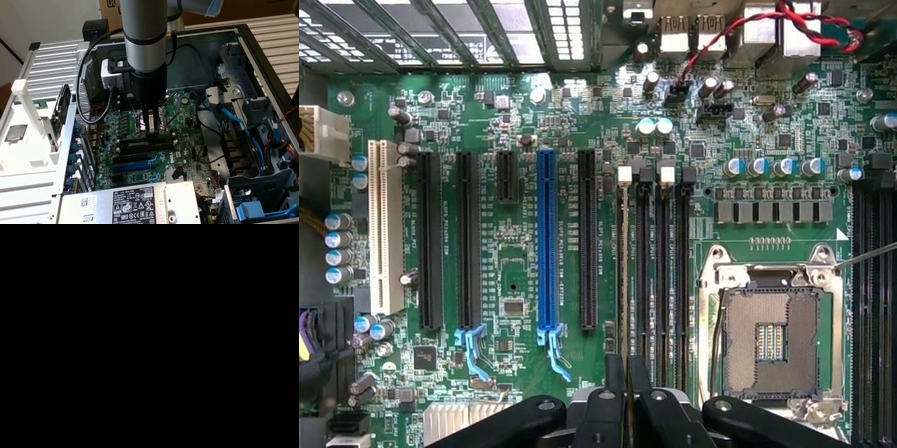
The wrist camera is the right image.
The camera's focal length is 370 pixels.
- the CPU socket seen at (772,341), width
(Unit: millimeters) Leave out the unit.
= 50
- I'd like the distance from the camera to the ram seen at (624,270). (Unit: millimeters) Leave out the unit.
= 190
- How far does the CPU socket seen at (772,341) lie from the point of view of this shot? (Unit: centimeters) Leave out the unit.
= 19.3
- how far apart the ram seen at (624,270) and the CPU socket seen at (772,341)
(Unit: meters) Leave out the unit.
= 0.087
